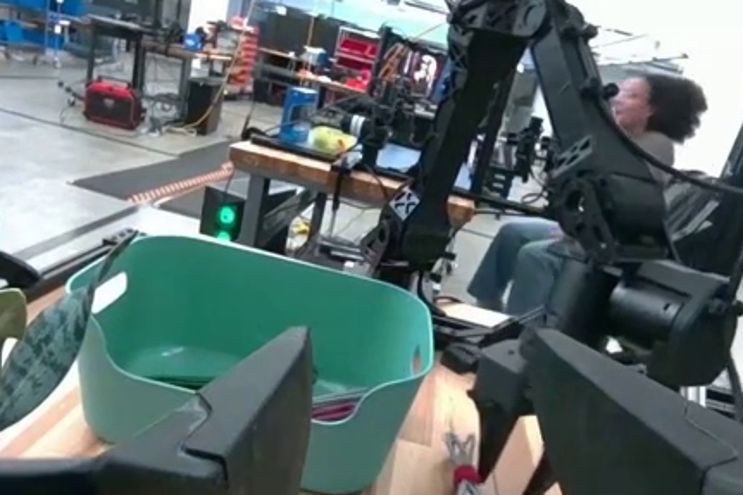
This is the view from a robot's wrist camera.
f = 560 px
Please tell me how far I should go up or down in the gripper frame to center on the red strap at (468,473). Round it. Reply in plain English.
Shift 27 centimeters down to line up.

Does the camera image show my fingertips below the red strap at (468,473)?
No.

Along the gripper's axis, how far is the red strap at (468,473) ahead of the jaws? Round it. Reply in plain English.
28 centimeters forward.

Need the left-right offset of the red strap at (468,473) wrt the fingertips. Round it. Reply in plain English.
It's 6 centimeters to the right.

